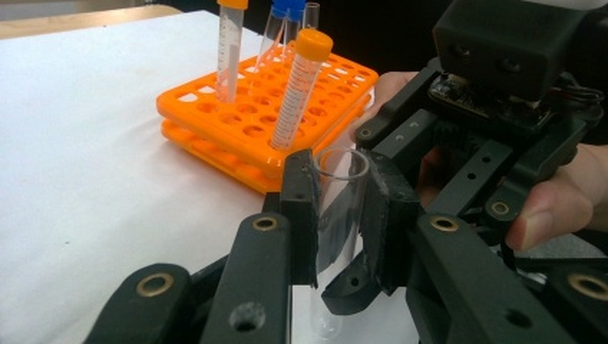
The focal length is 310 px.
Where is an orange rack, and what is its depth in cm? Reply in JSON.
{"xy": [222, 131], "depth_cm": 22.7}
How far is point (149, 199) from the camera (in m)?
0.227
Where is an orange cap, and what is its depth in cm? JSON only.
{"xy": [313, 42], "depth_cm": 17.4}
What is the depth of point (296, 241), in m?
0.084
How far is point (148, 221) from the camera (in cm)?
21.3
